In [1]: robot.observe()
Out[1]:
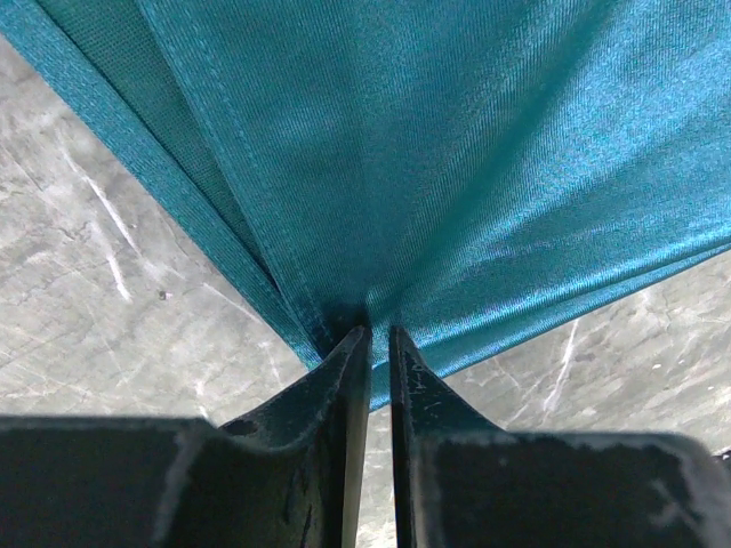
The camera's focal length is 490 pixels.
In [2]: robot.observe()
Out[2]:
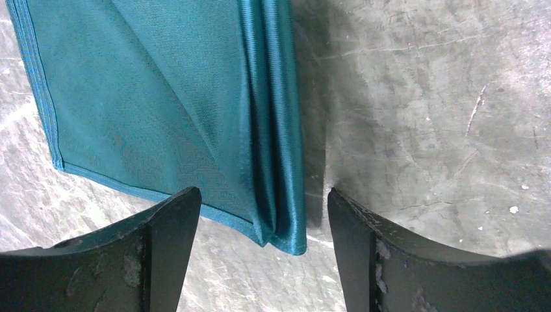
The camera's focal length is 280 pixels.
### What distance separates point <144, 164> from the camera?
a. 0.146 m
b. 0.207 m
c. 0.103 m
b

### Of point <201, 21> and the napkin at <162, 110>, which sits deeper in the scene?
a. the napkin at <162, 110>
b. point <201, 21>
a

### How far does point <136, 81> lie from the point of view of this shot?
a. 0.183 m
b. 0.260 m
a

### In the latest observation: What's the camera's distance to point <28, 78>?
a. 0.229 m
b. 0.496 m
a

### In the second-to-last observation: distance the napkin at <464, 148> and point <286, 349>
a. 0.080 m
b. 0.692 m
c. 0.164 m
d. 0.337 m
a

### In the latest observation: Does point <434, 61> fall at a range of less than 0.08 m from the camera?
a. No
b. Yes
a

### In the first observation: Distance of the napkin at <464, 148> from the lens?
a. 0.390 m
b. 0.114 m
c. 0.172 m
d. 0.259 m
b

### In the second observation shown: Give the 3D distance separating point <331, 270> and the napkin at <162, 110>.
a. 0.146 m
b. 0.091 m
a

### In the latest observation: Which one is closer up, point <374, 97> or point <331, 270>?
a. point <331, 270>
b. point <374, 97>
b

